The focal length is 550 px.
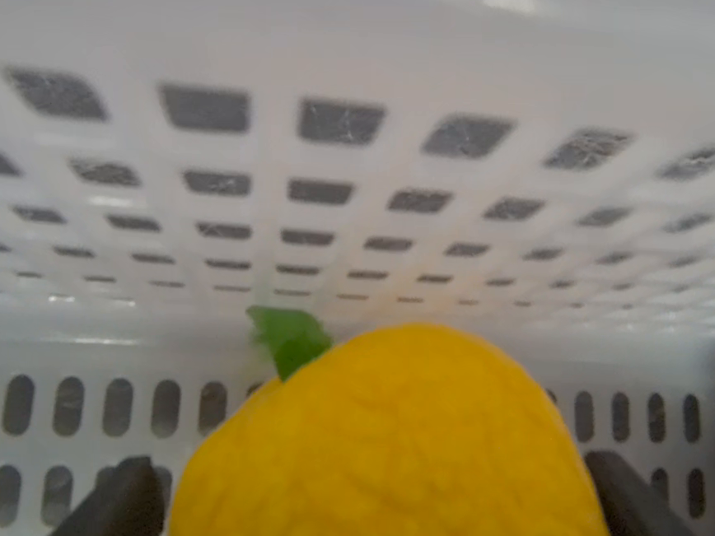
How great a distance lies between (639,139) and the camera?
0.154ft

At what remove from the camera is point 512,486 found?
0.252 feet

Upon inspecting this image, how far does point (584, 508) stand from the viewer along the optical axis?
7.9 cm

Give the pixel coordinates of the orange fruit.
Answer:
(398,511)

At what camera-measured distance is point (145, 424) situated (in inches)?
4.66

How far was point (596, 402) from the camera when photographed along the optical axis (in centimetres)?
13.3

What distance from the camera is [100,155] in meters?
0.051

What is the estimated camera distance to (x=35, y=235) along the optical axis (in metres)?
0.071

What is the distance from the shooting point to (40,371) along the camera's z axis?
0.378 ft

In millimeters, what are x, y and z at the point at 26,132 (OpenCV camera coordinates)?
(-29, -11, 47)
